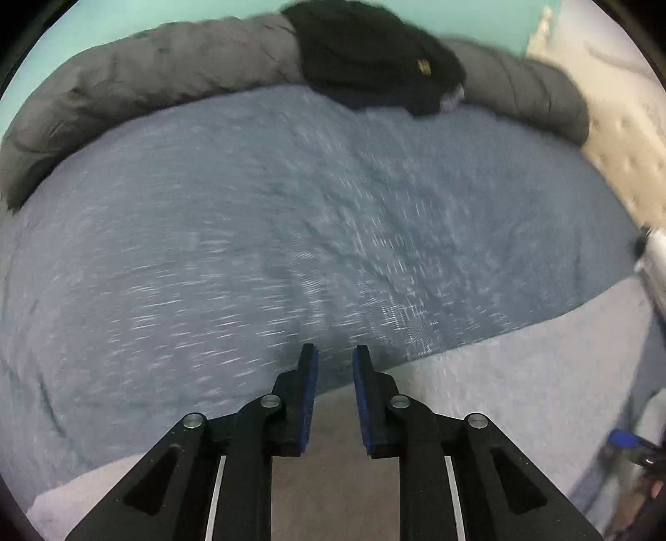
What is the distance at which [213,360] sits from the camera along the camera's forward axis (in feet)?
0.48

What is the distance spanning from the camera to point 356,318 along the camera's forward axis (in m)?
0.17

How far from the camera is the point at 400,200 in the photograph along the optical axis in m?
0.24

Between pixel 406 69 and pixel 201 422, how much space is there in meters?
0.55

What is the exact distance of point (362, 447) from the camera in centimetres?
13.1

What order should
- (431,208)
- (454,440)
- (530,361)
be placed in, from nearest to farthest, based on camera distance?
(454,440) < (530,361) < (431,208)

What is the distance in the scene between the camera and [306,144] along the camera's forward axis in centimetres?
27.2

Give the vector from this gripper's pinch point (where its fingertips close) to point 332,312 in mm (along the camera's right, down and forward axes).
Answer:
(-3, -12, 42)

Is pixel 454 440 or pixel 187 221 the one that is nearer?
pixel 454 440

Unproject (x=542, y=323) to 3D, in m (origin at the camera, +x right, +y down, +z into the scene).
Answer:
(0.203, 0.043, 0.186)

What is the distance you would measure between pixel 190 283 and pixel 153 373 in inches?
2.84

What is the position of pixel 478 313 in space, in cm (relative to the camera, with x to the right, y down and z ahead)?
(11.6, 2.8, 18.4)

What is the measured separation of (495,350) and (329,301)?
13.8cm

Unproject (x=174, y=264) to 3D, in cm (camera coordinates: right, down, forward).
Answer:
(-13.0, -1.2, 17.4)

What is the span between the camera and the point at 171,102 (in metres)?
0.30

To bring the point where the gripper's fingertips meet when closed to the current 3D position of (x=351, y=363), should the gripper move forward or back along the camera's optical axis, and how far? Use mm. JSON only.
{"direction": "forward", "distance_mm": 26}

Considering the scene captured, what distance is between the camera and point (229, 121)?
0.29 meters

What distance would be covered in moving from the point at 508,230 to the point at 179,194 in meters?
0.36

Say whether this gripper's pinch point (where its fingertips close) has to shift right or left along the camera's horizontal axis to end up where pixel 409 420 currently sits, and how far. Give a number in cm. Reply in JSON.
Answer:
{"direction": "right", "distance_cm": 2.4}

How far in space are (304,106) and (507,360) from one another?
0.41m

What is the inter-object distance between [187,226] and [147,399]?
146mm

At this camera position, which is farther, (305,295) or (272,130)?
(272,130)

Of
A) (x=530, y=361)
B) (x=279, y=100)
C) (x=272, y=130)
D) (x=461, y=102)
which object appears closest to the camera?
(x=530, y=361)

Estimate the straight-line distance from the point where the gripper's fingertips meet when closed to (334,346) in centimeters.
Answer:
3.2

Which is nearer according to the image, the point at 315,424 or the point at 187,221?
the point at 315,424

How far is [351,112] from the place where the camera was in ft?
1.10

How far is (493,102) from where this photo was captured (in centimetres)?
43.0
